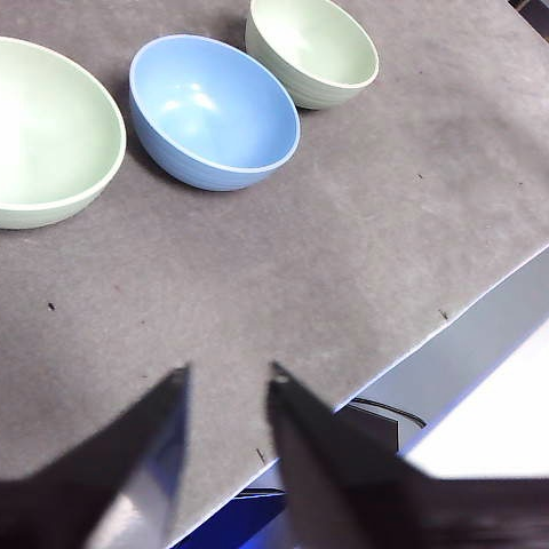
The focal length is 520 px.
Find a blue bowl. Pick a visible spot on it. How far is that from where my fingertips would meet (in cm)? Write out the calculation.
Where the fingertips would meet: at (228, 379), depth ≈ 13.3 cm
Blue bowl: at (216, 120), depth ≈ 44.7 cm
Forward = object depth - fingertip depth = 44.7 - 13.3 = 31.4 cm
Right of the fingertips ≈ -1.1 cm
Down from the fingertips ≈ -16.0 cm
Total distance = √(forward² + right² + down²) = √(31.4² + (-1.1)² + (-16.0)²) = 35.3 cm
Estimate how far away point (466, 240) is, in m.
0.513
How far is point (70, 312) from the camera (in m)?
0.322
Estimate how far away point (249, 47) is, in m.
0.481
